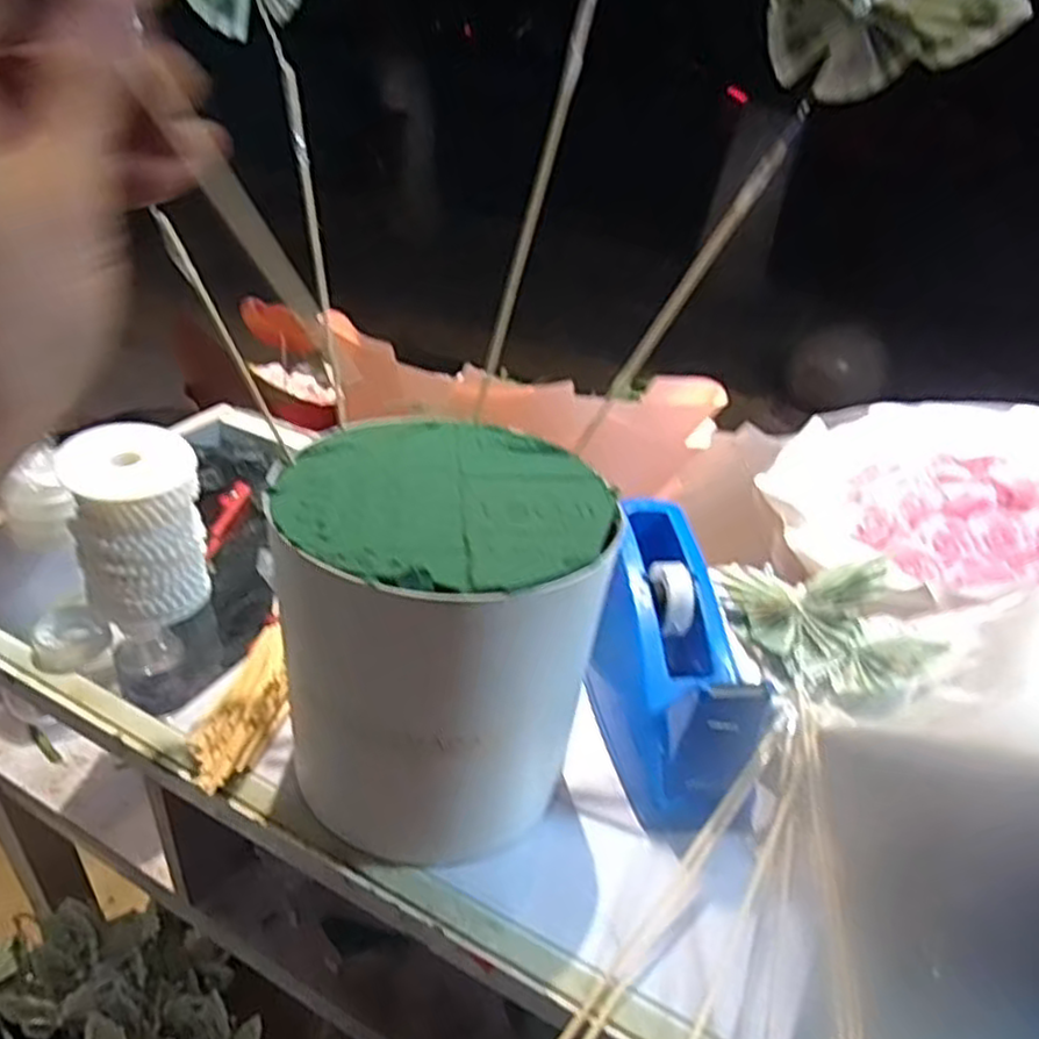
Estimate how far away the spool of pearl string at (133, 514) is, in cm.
58.5
